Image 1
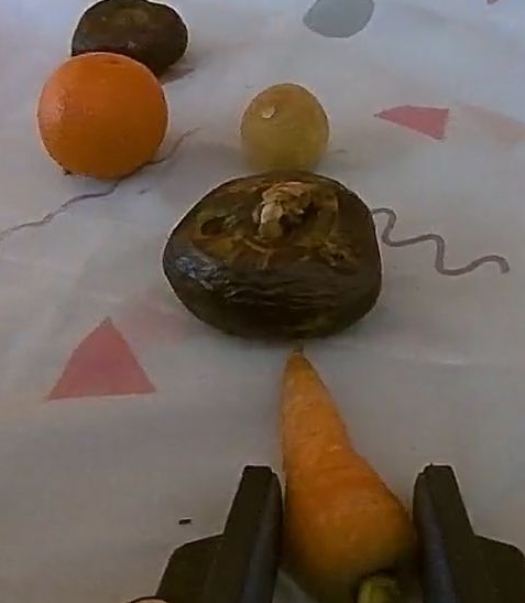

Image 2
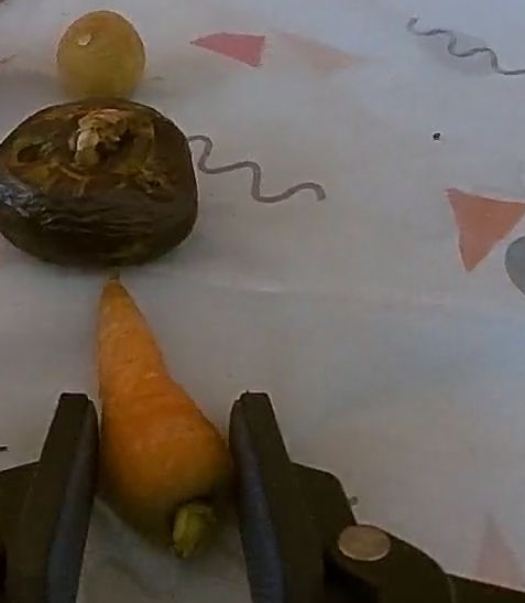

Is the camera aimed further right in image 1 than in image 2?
no
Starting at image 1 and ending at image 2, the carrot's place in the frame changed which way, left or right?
left
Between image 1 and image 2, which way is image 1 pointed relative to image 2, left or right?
left
